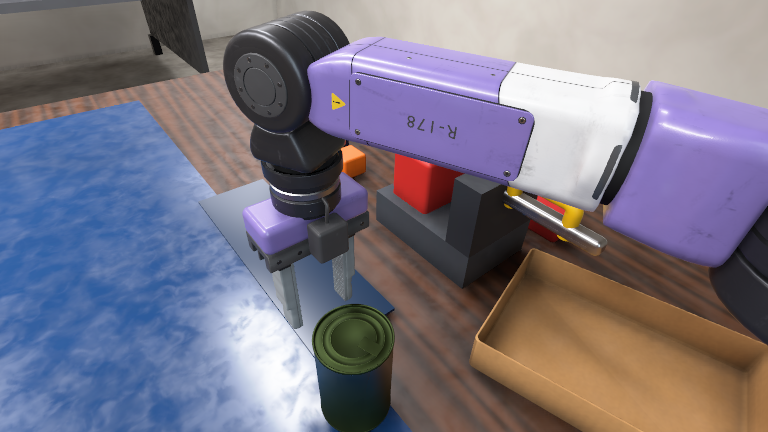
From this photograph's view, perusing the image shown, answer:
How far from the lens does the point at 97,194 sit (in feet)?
2.766

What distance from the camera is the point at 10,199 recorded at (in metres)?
0.823

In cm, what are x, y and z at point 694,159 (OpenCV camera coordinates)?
(14.1, -2.6, 18.6)

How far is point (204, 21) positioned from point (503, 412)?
4.989 meters

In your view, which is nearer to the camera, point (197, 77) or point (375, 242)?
point (375, 242)

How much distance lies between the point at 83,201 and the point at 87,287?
0.264 m

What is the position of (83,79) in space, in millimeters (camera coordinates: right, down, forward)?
(-2550, -1158, 3477)

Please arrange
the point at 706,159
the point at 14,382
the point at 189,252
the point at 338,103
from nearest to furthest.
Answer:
1. the point at 706,159
2. the point at 338,103
3. the point at 14,382
4. the point at 189,252

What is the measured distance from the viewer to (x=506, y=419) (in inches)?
19.95

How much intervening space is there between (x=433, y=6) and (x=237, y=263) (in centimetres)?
286.3

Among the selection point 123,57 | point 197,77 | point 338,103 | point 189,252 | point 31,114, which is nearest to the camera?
point 338,103

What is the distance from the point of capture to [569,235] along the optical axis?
1.753 ft

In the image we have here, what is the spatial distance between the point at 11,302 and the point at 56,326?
10.3cm

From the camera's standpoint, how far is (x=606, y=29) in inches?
84.53

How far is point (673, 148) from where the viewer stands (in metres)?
0.190

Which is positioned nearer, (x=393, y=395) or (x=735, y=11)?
(x=393, y=395)

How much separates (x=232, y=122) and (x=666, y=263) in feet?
3.511

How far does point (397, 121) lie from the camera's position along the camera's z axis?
0.257m

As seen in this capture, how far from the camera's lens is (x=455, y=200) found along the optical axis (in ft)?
1.982

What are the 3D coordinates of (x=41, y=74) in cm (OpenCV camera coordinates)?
(-296.5, -122.5, 354.6)

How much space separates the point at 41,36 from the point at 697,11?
4.852m

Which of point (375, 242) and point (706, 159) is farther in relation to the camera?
point (375, 242)

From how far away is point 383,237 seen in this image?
77.1cm
